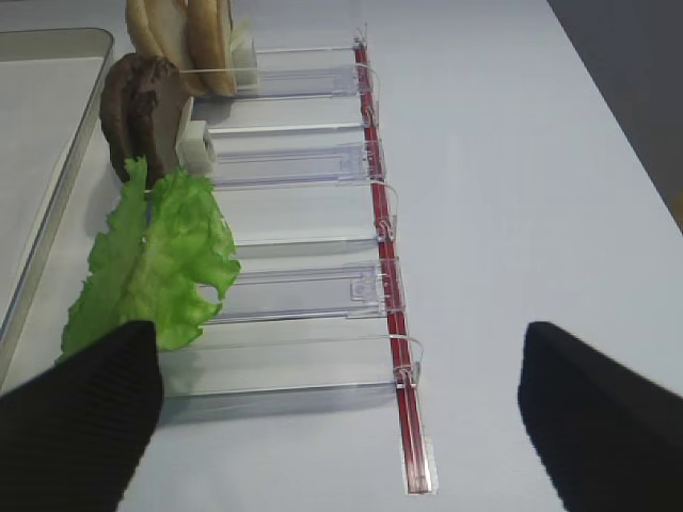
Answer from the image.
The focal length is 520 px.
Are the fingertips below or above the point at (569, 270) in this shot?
below
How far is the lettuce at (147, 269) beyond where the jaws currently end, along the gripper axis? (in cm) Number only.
14.2
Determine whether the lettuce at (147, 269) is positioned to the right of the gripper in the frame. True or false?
false
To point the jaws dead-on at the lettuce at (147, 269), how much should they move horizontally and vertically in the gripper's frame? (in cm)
10.0 left; 4.5 down
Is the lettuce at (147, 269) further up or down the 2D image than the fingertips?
up
